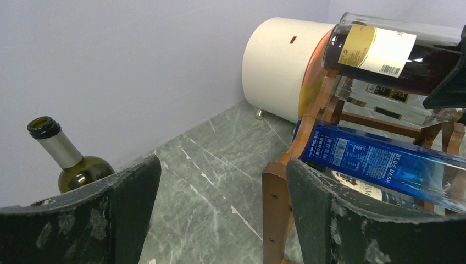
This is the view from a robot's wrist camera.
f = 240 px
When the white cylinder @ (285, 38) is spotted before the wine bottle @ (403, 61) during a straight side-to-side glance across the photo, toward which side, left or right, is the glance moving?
right
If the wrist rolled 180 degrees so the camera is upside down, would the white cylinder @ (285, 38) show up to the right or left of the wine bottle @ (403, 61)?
right
